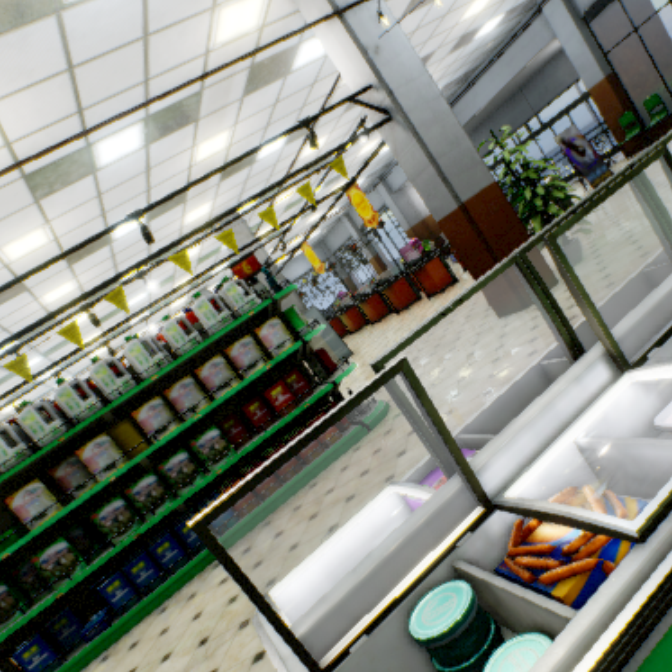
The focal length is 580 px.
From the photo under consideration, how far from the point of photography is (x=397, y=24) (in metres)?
7.28

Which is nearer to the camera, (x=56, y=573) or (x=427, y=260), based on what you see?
(x=56, y=573)

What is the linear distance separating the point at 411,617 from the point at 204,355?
5.85 meters

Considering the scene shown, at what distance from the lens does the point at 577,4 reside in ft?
51.0

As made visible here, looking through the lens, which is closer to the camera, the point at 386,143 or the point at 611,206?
the point at 386,143

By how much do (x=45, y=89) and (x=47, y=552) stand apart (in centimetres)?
475

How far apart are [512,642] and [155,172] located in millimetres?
10472

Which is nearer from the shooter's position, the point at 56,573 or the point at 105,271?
the point at 56,573

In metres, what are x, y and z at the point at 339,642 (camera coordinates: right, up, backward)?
(0.01, -0.73, -1.33)

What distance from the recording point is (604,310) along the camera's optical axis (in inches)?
98.8

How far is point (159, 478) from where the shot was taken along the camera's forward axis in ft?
20.1

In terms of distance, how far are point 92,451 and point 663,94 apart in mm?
16235

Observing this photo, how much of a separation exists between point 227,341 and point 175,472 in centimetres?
168

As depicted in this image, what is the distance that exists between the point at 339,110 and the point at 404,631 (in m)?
13.9

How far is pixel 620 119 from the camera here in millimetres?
15805

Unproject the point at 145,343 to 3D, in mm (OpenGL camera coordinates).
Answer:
(-2019, -110, -6408)

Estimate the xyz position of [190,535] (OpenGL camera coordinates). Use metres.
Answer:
(-1.50, -2.11, -6.04)

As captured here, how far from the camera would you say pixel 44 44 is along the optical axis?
5942mm

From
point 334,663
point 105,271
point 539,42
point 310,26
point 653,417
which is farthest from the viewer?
point 539,42

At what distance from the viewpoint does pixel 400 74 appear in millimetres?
7190

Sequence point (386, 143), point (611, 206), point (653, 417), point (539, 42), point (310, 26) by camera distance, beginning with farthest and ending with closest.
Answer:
point (539, 42)
point (611, 206)
point (386, 143)
point (310, 26)
point (653, 417)

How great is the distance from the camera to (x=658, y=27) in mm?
16928

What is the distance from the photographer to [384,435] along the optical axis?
6.18 meters
